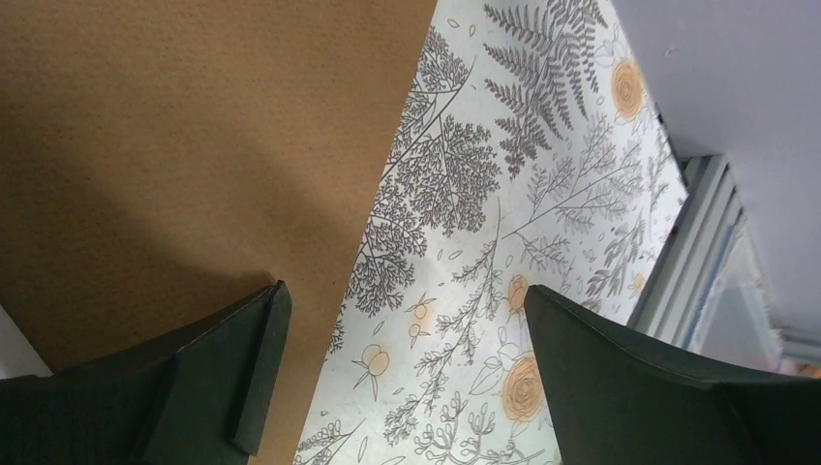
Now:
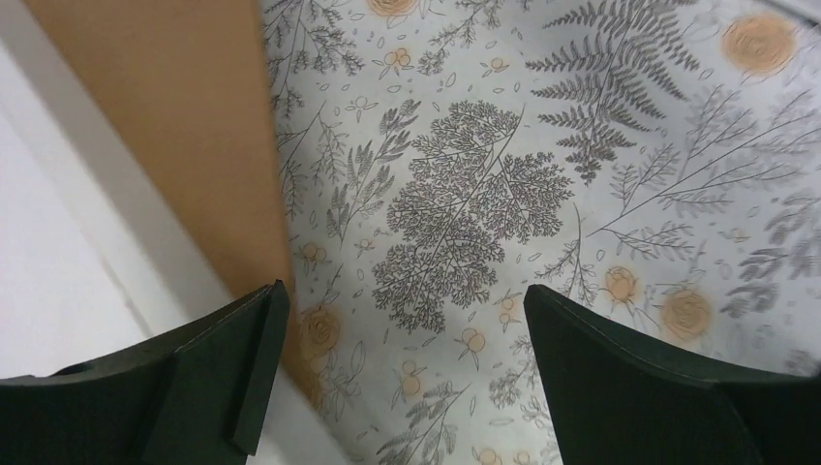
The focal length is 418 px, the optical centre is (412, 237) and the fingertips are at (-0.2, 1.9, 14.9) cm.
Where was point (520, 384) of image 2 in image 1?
[418, 411]
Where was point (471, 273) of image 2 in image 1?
[386, 268]
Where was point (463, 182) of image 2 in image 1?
[395, 135]
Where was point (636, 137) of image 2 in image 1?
[552, 141]
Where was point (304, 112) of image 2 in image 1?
out of view
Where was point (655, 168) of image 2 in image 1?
[559, 178]
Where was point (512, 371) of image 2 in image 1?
[413, 397]
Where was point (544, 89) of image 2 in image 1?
[495, 49]
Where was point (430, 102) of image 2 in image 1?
out of view
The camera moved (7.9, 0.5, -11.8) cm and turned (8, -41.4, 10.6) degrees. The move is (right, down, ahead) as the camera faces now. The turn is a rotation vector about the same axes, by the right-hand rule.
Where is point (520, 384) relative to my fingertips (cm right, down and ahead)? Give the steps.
In image 1: (418, 411)
Lens distortion: small
Without the rotation = (418, 411) rotated by (-8, 41.4, -10.6) degrees = (878, 535)
Shift in x = 878 − 520 = 358 px
Pixels from centre = 878 − 412 = 466 px
Depth = (focal length × move right − pixels from centre × move ahead) / shift = (418 × 7.9 − 466 × (-11.8)) / 358 = (3302.2 − (-5498.8)) / 358 = 8801 / 358 = 24.6 cm
Right of the camera = (x − centre x) × depth / focal length = (520 − 412) × 24.6 / 418 = 6.4 cm
Down from the camera = (y − centre y) × depth / focal length = (384 − 237) × 24.6 / 418 = 8.7 cm
Offset = (right, down, depth) − fingertips = (6.4, 8.7, 24.6) − (-0.2, 1.9, 14.9) = (6.6, 6.8, 9.7) cm
Between the fingers? no
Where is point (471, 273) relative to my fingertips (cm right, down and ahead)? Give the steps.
In image 1: (386, 268)
Lens distortion: small
Without the rotation = (386, 268) rotated by (-8, 41.4, -10.6) degrees = (755, 318)
Shift in x = 755 − 471 = 284 px
Pixels from centre = 755 − 412 = 343 px
Depth = (focal length × move right − pixels from centre × move ahead) / shift = (418 × 7.9 − 343 × (-11.8)) / 284 = (3302.2 − (-4047.4)) / 284 = 7349.6 / 284 = 25.9 cm
Right of the camera = (x − centre x) × depth / focal length = (471 − 412) × 25.9 / 418 = 3.7 cm
Down from the camera = (y − centre y) × depth / focal length = (273 − 237) × 25.9 / 418 = 2.2 cm
Offset = (right, down, depth) − fingertips = (3.7, 2.2, 25.9) − (-0.2, 1.9, 14.9) = (3.9, 0.3, 11.0) cm
Between the fingers? no
